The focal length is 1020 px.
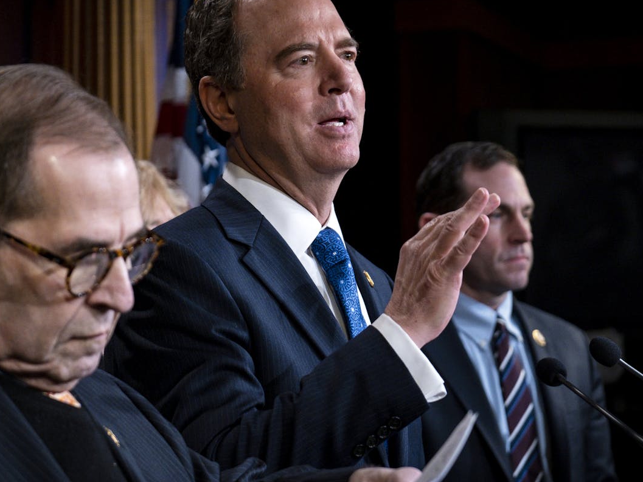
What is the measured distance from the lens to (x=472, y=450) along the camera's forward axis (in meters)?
2.91

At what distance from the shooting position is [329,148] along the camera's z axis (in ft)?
6.46

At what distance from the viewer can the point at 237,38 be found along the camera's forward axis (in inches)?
80.6

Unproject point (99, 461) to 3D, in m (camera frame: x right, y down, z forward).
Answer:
(-0.27, 0.27, 1.24)

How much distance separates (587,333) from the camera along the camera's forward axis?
5333 mm

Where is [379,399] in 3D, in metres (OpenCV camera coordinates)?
(0.09, 0.25, 1.60)

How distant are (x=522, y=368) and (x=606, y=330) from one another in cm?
223

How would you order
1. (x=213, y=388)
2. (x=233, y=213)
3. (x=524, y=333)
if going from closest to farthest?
(x=213, y=388) < (x=233, y=213) < (x=524, y=333)

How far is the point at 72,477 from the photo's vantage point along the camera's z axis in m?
1.21

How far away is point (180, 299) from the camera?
174cm

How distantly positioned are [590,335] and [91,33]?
294cm

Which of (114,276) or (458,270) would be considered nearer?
(114,276)

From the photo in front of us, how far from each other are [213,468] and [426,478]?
0.44 meters

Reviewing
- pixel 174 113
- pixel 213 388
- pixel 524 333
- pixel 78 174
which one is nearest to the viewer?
pixel 78 174

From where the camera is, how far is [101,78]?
15.5 ft

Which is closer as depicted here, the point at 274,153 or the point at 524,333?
the point at 274,153

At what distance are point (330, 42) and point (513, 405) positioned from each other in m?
1.55

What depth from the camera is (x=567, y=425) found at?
319cm

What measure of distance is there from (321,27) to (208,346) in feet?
2.31

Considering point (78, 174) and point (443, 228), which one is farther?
point (443, 228)

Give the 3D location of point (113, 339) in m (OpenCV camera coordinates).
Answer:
(-0.38, 0.18, 1.85)

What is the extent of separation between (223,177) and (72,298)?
3.03 ft

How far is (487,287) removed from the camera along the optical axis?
10.9 ft
